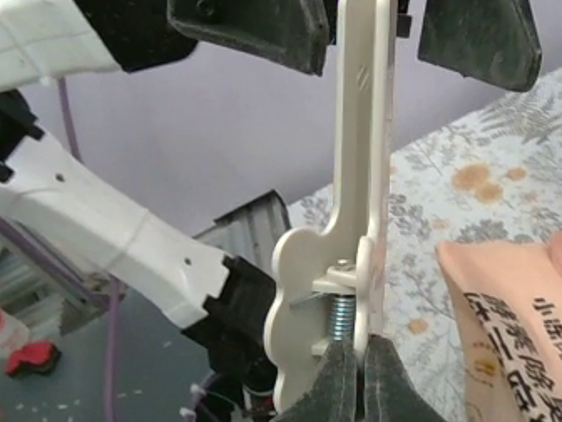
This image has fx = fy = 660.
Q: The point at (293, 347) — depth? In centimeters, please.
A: roughly 15.2 cm
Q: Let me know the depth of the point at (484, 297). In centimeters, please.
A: roughly 39.8 cm
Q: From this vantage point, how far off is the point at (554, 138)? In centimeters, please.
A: roughly 73.6 cm
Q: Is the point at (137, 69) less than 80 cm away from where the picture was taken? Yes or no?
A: yes
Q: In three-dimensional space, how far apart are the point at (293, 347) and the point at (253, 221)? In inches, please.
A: roughly 29.8 in
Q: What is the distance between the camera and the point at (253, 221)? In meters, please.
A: roughly 0.908 m
